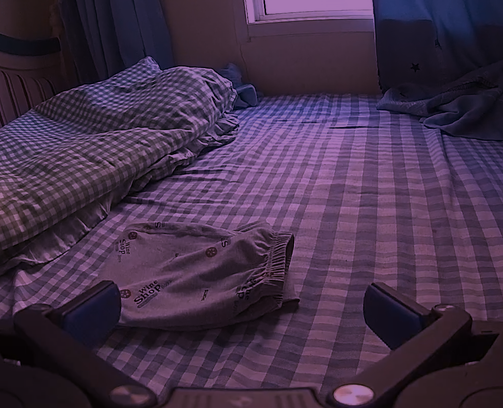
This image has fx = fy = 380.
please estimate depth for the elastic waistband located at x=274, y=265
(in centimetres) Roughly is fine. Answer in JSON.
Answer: {"value_cm": 48}
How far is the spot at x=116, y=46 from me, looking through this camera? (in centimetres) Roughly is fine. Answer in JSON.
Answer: {"value_cm": 136}
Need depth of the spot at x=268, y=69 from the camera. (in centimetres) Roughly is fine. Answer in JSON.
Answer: {"value_cm": 139}
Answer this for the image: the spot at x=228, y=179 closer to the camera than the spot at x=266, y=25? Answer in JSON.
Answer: {"value": true}
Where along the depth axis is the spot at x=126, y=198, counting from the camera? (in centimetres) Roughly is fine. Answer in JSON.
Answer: {"value_cm": 80}
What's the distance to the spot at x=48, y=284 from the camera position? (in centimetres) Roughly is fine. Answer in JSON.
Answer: {"value_cm": 55}
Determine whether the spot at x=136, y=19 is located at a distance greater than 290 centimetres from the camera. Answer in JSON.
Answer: {"value": false}
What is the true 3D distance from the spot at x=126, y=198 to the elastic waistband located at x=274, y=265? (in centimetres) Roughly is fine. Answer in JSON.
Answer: {"value_cm": 45}
